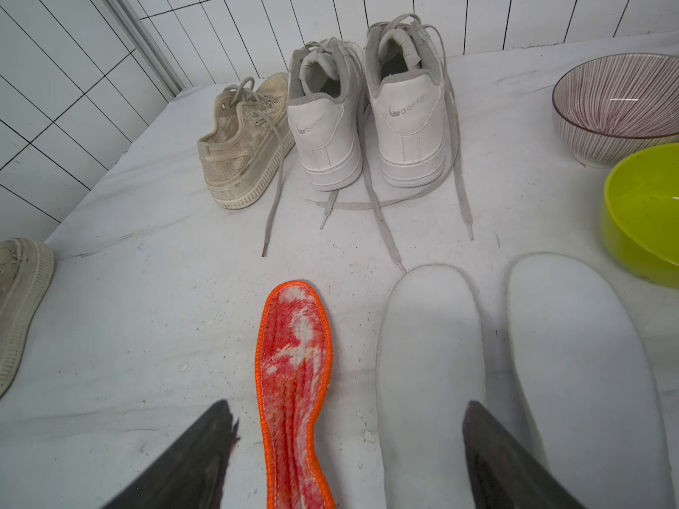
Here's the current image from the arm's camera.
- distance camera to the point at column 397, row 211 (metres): 0.329
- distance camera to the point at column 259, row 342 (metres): 0.282
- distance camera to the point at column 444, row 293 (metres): 0.252
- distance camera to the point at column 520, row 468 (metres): 0.065
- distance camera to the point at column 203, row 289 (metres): 0.358
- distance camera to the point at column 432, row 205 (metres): 0.320
